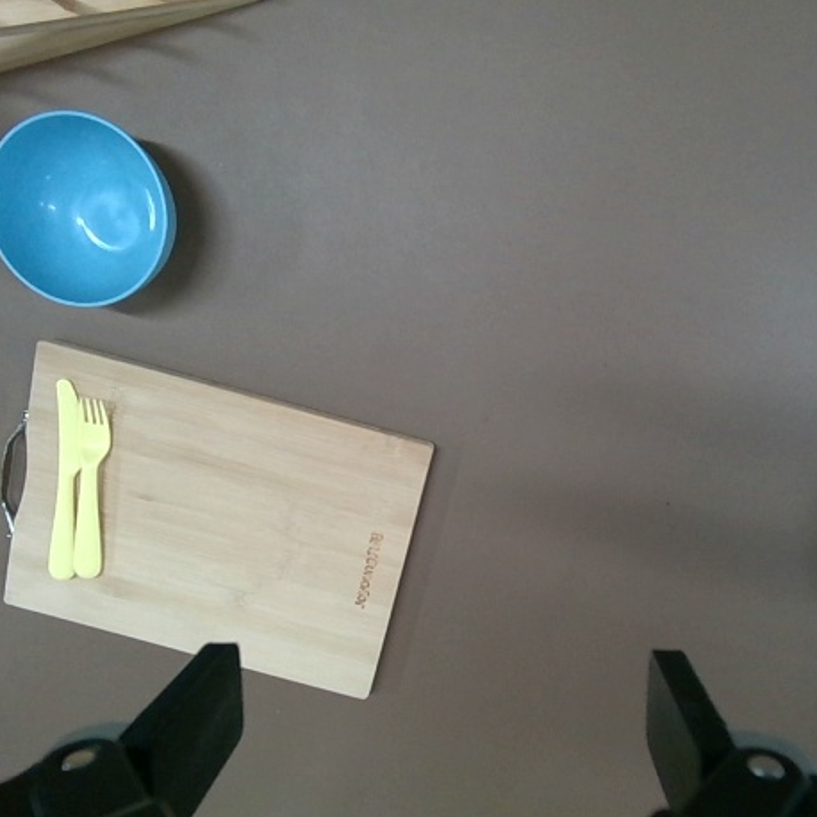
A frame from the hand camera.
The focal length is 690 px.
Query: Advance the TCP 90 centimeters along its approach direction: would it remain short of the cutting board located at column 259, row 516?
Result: no
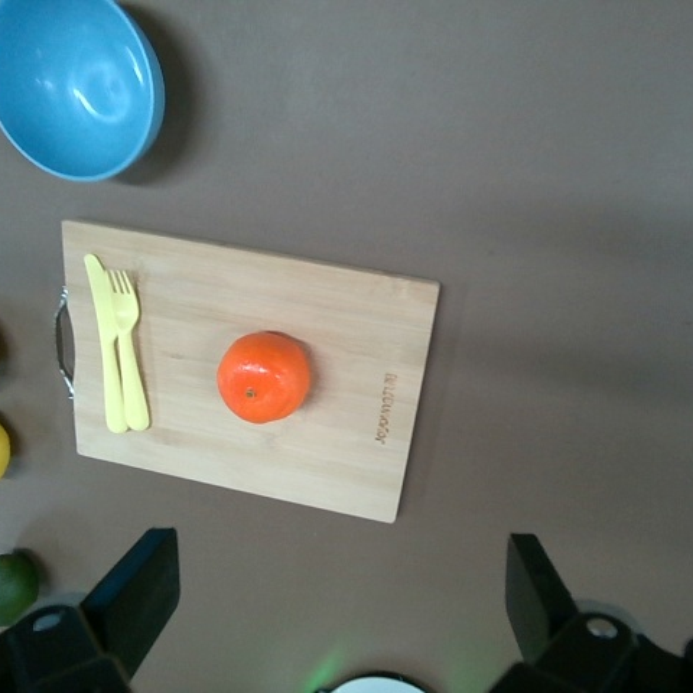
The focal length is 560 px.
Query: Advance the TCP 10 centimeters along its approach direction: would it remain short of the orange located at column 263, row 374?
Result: yes
